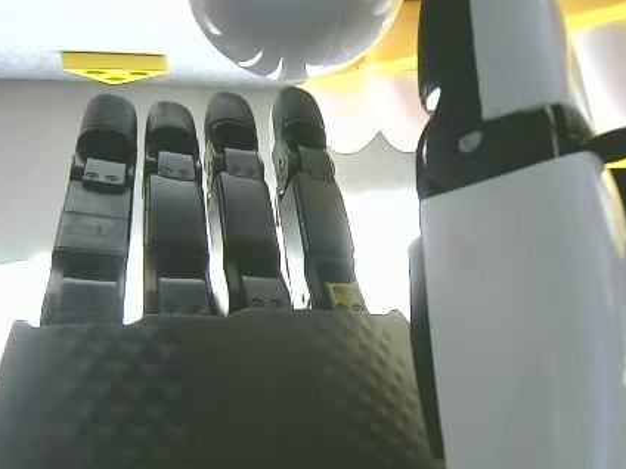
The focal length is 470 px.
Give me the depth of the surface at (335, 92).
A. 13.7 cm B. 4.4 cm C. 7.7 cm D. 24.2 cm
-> D.
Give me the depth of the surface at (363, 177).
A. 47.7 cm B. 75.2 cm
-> A.
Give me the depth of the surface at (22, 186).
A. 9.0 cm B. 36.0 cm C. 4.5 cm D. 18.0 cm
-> B.
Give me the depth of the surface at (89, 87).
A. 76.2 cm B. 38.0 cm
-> B.
